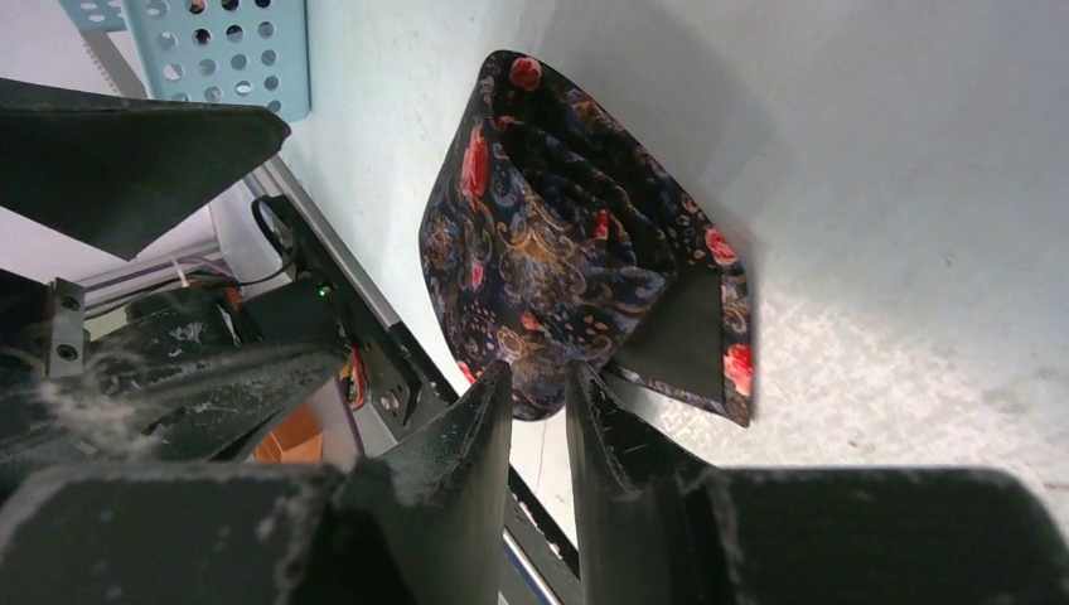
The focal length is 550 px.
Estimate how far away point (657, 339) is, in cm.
18.5
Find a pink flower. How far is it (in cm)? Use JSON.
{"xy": [740, 358], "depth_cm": 16.4}
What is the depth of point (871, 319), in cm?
13.4
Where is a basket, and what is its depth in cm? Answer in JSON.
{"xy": [221, 47], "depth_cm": 26.4}
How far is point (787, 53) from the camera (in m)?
0.125
